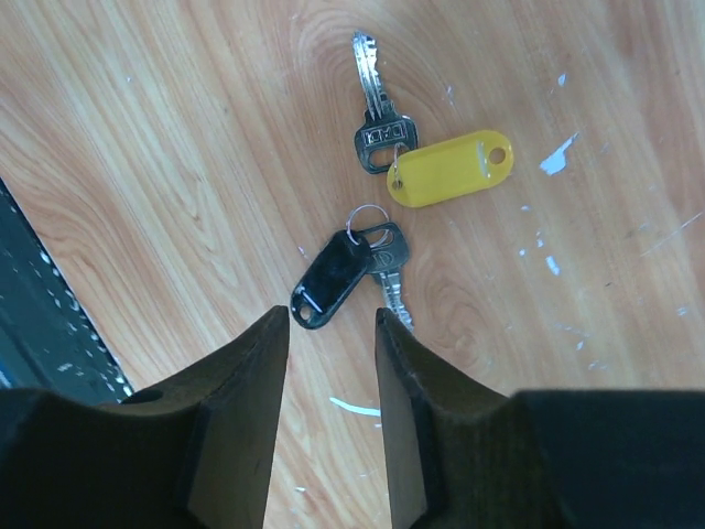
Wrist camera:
(1) The silver key located at (386, 129) and the black tag located at (342, 263), which one is more close to the robot fingers? Use a full sentence.
Solution: Between the silver key located at (386, 129) and the black tag located at (342, 263), my fingertips are closest to the black tag.
(2) Are my finger tips less than 20 cm off from the yellow-tagged key located at (461, 165)?
Solution: yes
